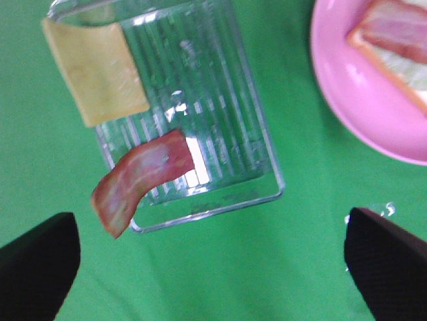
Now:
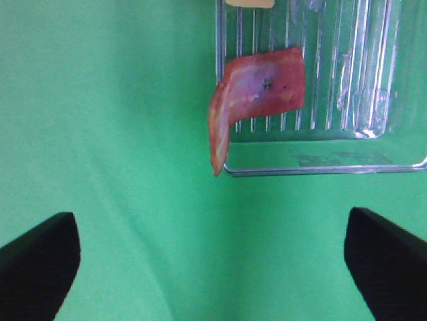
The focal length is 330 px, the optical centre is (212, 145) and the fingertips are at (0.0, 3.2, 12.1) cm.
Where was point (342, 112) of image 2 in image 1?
[228, 164]
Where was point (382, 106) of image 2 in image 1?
[256, 153]
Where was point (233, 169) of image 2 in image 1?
[144, 227]
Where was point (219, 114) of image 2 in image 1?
[106, 198]
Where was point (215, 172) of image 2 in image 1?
[115, 236]
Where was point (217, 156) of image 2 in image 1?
[111, 225]
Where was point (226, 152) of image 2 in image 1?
[130, 218]
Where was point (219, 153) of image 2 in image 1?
[115, 222]
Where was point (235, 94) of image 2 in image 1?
[141, 172]
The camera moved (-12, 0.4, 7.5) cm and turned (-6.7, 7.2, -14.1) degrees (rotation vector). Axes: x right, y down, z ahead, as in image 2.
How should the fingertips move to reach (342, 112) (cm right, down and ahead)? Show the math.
Match in image 1: (228, 164)
Lens distortion: small
Without the rotation = (228, 164) rotated by (6.7, -7.2, 14.1) degrees = (186, 124)
Parallax in x = 186 - 342 = -156 px
Pixels from centre = 186 - 212 = -26 px
Depth = (focal length * move right - pixels from centre * move ahead) / parallax = (330 * (-12) - (-26) * 7.5) / (-156) = (-3960 - (-195)) / (-156) = -3765 / (-156) = 24.1 cm
Right of the camera = (x - centre x) * depth / focal length = (342 - 212) * 24.1 / 330 = 9.5 cm
Down from the camera = (y - centre y) * depth / focal length = (112 - 145) * 24.1 / 330 = -2.4 cm
Offset = (right, down, depth) - fingertips = (9.5, -2.4, 24.1) - (0.0, 3.2, 12.1) = (9.5, -5.6, 12.0) cm
Between the fingers? no
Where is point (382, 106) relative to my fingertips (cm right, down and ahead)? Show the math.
Match in image 1: (256, 153)
Lens distortion: small
Without the rotation = (256, 153) rotated by (6.7, -7.2, 14.1) degrees = (216, 120)
Parallax in x = 216 - 382 = -166 px
Pixels from centre = 216 - 212 = 4 px
Depth = (focal length * move right - pixels from centre * move ahead) / parallax = (330 * (-12) - 4 * 7.5) / (-166) = (-3960 - 30) / (-166) = -3990 / (-166) = 24.0 cm
Right of the camera: about 12.2 cm
Down from the camera: about -2.8 cm
Offset = (right, down, depth) - fingertips = (12.2, -2.8, 24.0) - (0.0, 3.2, 12.1) = (12.2, -6.0, 11.9) cm
Between the fingers? no
